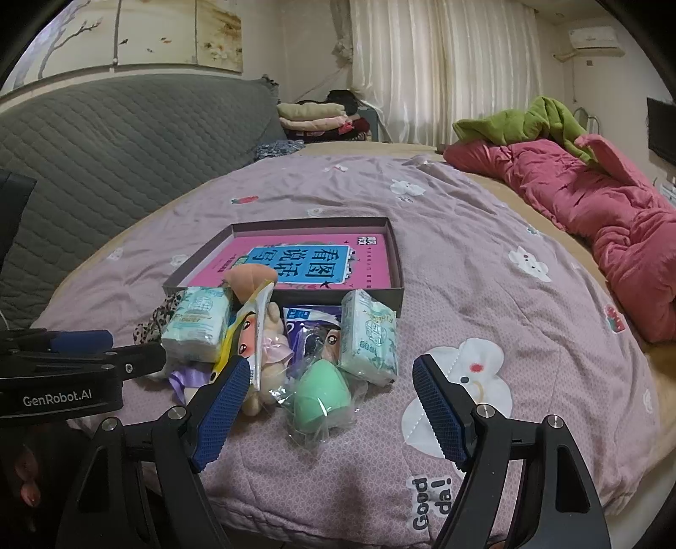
### From where this photo was taken, how far away is point (424, 100) (mm)?
The camera is 2074 mm from point (424, 100).

### From where this photo was taken, how far away is point (438, 156) (mm)?
The camera is 1141 mm from point (438, 156).

### From where this photo was taken, how far away is the green sponge @ (319, 399) (mm)?
The camera is 161 mm from the green sponge @ (319, 399).

### From where this photo was taken, how far away is point (396, 155) (mm)?
The camera is 1121 mm from point (396, 155).

### From where this photo was taken, how far away is point (494, 319) (mm)?
The camera is 260 mm from point (494, 319).

### From where this photo was taken, how far away is point (257, 86) (mm)?
The camera is 1319 mm from point (257, 86).

### Please compute the straight-line distance between point (438, 156) and point (424, 100). Answer in mm.
Close to 1638 mm.

### How far from the camera would you say point (461, 315) is (mm)?
Close to 273 mm.

